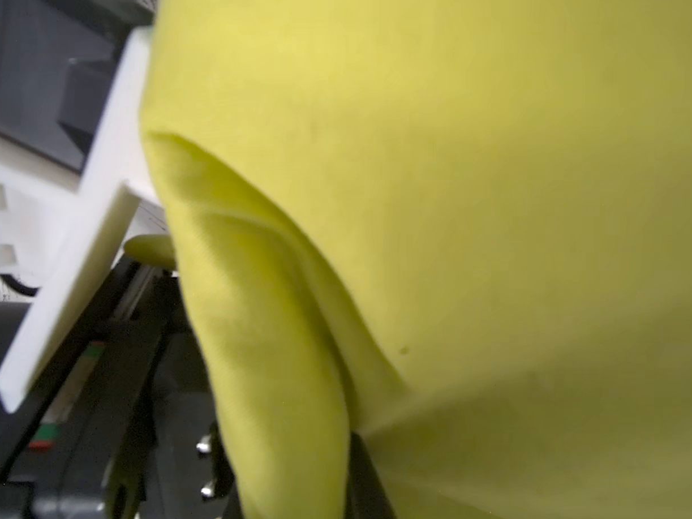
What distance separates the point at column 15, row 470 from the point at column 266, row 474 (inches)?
2.4 inches
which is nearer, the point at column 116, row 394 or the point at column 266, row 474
the point at column 266, row 474
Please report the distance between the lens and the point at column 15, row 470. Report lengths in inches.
3.1 inches
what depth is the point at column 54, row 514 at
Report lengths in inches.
3.0 inches
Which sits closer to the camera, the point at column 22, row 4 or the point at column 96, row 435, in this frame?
the point at column 22, row 4
